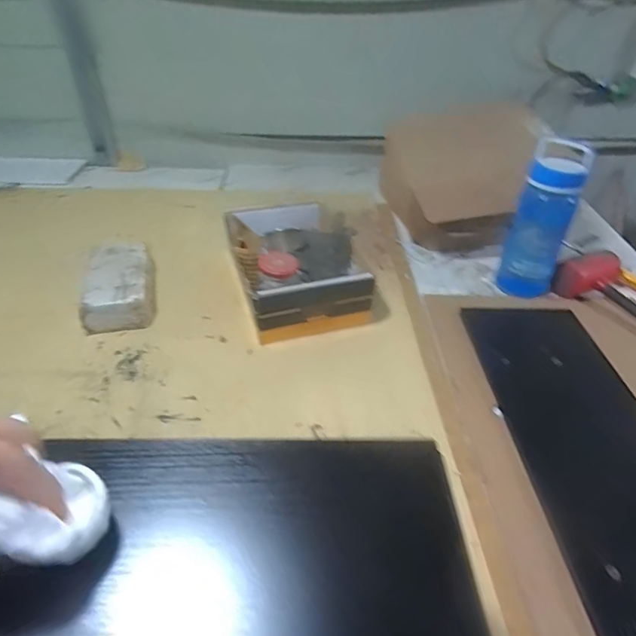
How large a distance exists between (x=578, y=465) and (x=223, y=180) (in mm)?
1092

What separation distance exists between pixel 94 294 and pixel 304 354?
37.3 centimetres

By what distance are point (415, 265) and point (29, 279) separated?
0.821 meters

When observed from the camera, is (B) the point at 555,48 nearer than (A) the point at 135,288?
No

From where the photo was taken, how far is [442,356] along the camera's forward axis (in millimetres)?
784

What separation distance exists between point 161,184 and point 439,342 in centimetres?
97.5

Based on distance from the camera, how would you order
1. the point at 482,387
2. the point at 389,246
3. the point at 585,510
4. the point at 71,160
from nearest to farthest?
the point at 585,510, the point at 482,387, the point at 389,246, the point at 71,160

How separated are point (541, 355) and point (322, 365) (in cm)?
36.3

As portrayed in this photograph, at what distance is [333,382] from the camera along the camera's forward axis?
726 mm

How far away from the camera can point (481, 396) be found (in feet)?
2.393

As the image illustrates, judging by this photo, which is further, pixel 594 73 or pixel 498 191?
pixel 594 73

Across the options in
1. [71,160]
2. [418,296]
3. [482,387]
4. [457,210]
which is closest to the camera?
[482,387]

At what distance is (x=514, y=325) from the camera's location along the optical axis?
834 millimetres

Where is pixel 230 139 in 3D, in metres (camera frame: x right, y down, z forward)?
(-0.268, -0.549, 1.435)

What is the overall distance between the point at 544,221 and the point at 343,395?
0.512 metres

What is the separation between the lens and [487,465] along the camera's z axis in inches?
24.81

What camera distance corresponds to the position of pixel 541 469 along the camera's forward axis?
65.3 cm

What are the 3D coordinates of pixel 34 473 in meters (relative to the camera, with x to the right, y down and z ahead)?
(-0.164, 0.090, 0.268)

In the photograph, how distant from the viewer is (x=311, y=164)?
1473mm

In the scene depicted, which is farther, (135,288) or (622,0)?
(622,0)

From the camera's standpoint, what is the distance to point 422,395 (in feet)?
2.338

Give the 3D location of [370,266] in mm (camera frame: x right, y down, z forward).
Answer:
(103, -101, 915)

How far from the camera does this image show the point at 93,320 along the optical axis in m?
0.789
